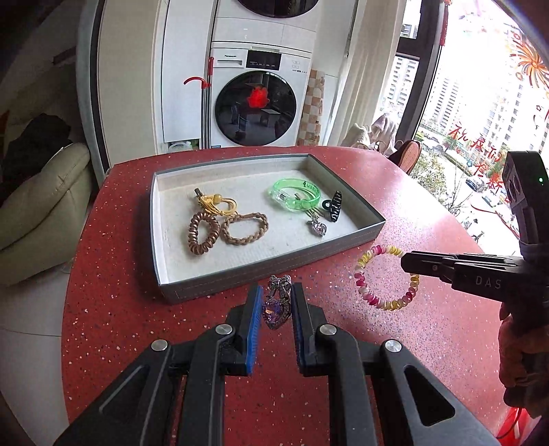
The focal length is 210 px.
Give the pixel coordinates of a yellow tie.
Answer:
(216, 203)

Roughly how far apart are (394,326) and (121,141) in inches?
43.15

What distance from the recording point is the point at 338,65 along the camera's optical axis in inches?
44.44

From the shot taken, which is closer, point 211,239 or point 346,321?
point 346,321

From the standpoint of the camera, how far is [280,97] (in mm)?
1078

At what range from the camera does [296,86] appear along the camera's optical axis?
1052 mm

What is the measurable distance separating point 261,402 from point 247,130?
1.305 metres

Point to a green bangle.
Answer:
[296, 199]

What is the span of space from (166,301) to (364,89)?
1.340m

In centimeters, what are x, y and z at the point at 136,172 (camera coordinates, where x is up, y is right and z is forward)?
(12.5, -28.4, 34.5)

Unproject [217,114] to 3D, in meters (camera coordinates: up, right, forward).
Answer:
(0.684, -0.336, 1.031)

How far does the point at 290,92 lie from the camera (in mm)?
1070

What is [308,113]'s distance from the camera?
1.256m

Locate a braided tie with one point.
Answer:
(244, 228)

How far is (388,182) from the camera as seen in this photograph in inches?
17.87

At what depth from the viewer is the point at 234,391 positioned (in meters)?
0.137

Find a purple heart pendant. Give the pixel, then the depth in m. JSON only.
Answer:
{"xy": [275, 309], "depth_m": 0.117}

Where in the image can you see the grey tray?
(275,271)

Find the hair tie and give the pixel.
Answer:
(364,285)

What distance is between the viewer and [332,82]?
1218 millimetres

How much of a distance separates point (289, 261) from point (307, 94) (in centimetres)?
134.3

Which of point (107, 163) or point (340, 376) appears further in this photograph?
point (107, 163)

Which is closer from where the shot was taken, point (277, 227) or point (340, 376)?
point (340, 376)
